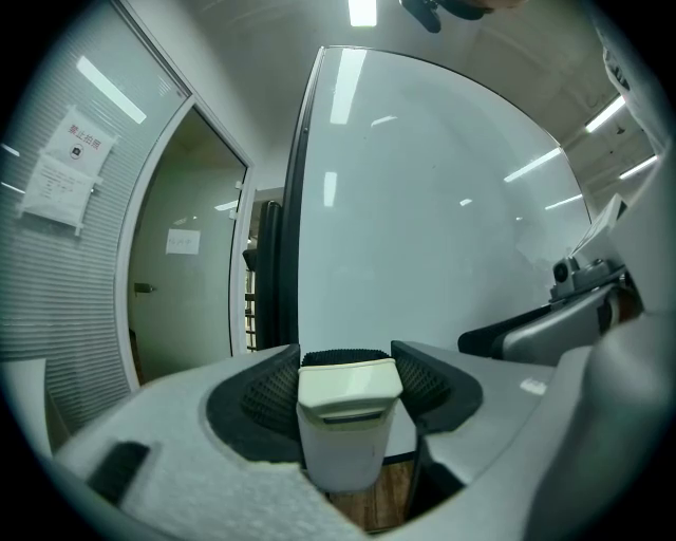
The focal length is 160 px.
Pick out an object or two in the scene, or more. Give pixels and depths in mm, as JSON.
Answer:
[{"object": "eraser", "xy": [348, 407], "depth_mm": 61}]

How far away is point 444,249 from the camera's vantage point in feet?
0.513

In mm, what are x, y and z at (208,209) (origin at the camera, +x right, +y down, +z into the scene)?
(-1098, -501, 1064)

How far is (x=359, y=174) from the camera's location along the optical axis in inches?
6.38

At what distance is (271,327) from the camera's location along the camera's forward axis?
0.437 ft

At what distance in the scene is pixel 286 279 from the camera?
14.5cm

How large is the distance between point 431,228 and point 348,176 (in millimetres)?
108

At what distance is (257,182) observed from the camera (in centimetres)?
152.0

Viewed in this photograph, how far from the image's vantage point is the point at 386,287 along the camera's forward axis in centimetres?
15.1

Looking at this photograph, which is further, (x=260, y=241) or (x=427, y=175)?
(x=427, y=175)

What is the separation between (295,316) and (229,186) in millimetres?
1698

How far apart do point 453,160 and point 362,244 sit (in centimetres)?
19.0

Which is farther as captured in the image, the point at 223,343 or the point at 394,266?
the point at 223,343

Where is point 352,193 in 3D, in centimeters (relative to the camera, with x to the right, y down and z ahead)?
(1.3, -8.1, 15.9)

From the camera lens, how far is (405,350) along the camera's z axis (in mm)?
76

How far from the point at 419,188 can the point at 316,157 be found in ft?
0.413

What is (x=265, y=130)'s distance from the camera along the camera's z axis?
1.420m
